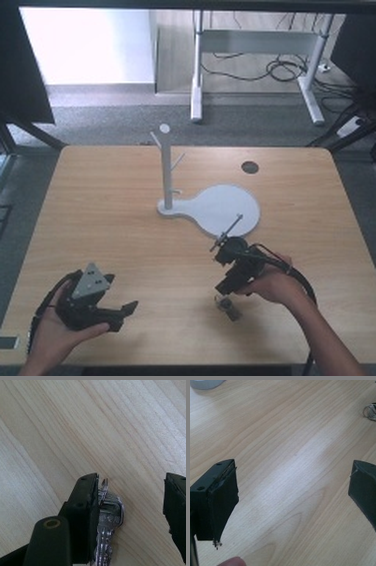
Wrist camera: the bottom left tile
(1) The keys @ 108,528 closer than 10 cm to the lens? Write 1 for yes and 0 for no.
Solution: 0
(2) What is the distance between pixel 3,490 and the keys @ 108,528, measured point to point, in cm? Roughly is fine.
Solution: roughly 9 cm
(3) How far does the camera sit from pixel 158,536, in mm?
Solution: About 146 mm.
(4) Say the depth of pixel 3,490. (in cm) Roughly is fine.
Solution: Roughly 17 cm from the viewpoint.
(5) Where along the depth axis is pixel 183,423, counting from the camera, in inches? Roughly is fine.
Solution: 6 in.
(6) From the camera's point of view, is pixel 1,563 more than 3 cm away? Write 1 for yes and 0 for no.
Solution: 1
